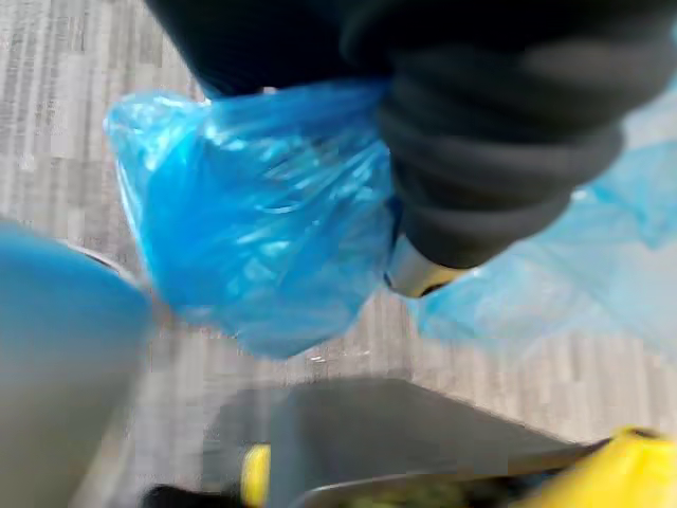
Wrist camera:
From this vantage point, how far off is the spot at (15, 177) in cm?
=> The range from the camera to the spot at (15, 177) is 43.3 cm.
I'm trying to figure out if the spot at (188, 367) or the spot at (277, 331) is closer to the camera. Which?
=> The nearer to the camera, of the spot at (188, 367) and the spot at (277, 331), is the spot at (277, 331).
From where this photo was taken, how far away is the spot at (370, 357) in cm?
=> Seen from the camera, the spot at (370, 357) lies at a depth of 60.8 cm.
Of the spot at (653, 378) and the spot at (209, 354), which sits deeper in the scene?
=> Ranking the spot at (653, 378) and the spot at (209, 354) by depth, the farther comes out as the spot at (653, 378).
